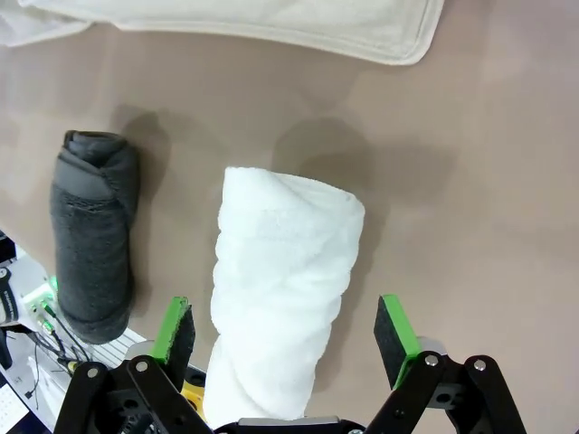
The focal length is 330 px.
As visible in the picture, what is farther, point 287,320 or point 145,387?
point 287,320

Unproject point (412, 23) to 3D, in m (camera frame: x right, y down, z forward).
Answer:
(0.072, -0.117, 0.157)

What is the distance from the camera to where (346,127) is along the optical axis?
203mm

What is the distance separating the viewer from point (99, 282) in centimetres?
24.2

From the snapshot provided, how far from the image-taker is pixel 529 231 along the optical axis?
0.581 feet

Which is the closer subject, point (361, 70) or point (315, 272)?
point (315, 272)

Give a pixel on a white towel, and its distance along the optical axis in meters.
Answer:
(281, 289), 0.165 meters

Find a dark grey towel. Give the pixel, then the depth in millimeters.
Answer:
[93,237], 227 millimeters

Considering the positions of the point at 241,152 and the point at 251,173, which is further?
the point at 241,152

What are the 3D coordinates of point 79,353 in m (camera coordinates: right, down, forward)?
(-0.544, 0.334, 0.675)

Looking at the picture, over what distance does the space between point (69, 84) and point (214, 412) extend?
0.355 metres

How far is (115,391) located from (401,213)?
186 millimetres

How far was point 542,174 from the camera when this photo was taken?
16.6 centimetres

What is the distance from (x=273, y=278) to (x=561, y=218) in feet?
0.635

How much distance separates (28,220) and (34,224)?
0.021 m

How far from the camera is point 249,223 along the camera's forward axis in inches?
6.35

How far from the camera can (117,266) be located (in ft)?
0.830

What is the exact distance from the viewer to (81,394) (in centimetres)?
7.9

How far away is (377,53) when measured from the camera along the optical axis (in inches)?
6.86
